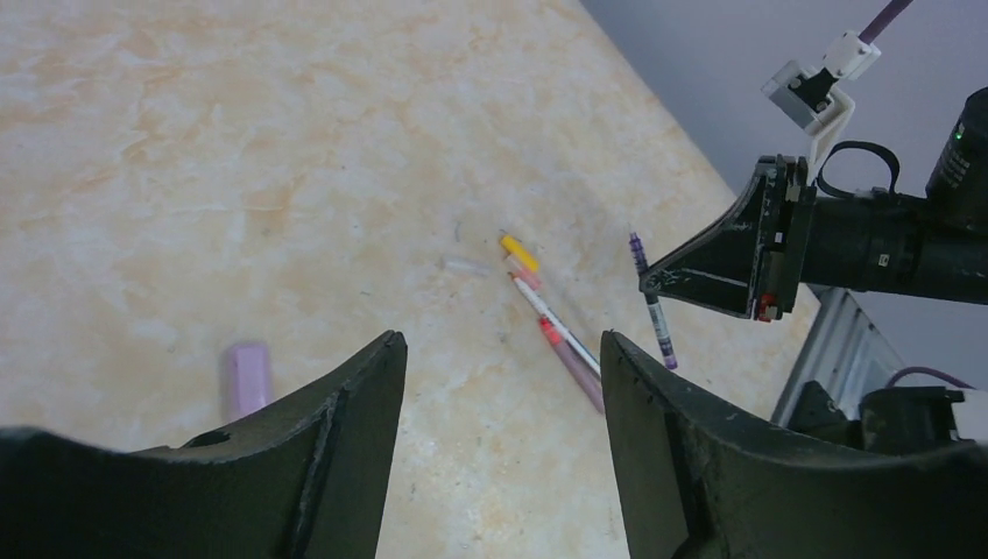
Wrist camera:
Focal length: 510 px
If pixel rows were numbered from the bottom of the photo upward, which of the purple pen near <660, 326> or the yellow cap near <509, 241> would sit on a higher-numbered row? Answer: The yellow cap.
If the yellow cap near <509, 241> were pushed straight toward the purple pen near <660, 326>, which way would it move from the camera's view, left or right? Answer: Right.
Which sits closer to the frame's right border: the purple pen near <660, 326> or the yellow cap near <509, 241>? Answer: The purple pen.
